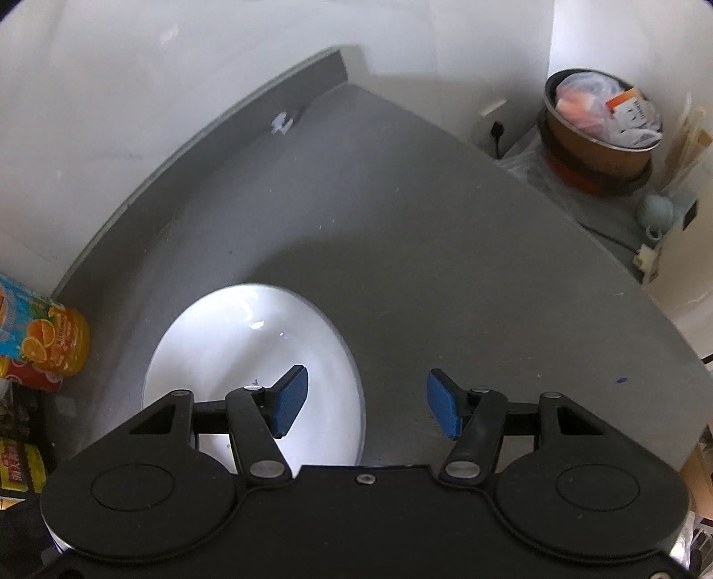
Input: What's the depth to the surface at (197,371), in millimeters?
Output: approximately 224 mm
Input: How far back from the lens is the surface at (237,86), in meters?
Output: approximately 0.28 m
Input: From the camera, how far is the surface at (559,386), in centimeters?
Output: approximately 18 cm
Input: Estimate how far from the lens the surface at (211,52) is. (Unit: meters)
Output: approximately 0.23 m
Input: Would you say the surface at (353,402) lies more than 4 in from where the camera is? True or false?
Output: true
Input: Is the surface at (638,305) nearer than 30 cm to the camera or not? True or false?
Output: true
